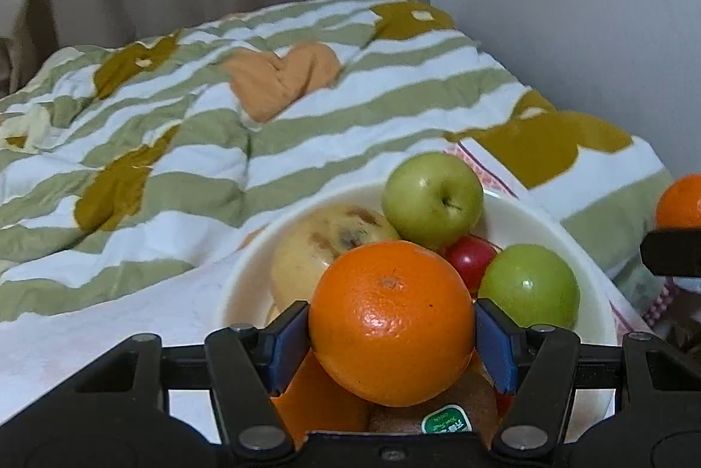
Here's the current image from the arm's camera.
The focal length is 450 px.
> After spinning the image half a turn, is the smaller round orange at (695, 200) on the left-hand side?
yes
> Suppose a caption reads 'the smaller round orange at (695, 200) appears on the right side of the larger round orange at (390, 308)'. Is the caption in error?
no
